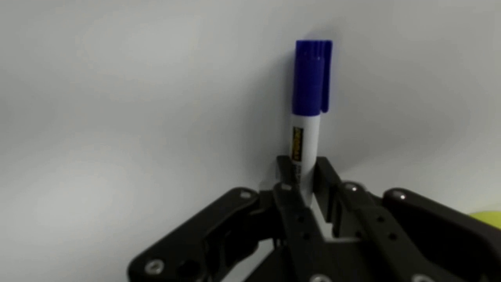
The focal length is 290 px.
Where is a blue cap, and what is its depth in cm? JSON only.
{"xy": [314, 50], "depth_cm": 13.6}
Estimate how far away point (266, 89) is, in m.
0.163
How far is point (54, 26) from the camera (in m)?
0.156
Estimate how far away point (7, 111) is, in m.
0.175
